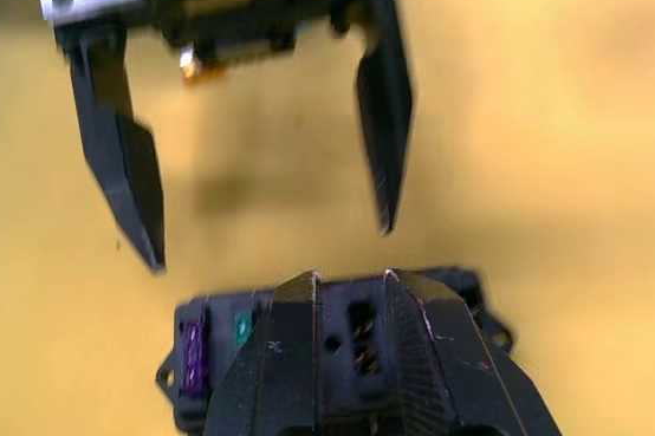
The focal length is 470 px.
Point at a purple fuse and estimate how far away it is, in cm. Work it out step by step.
Pixel: (192, 338)
Edges: (193, 396), (196, 322)
Span in the image = √((196 − 193)² + (396 − 322)²) = 74 px
True span ≈ 2.1 cm
Distance = focal length × true span ÷ span in the image = 470 × 2.1 ÷ 74 = 13.3 cm
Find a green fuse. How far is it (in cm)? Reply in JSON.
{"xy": [242, 320], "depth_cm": 13.5}
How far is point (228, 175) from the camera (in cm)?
18.6
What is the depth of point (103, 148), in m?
0.136
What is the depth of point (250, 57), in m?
0.164
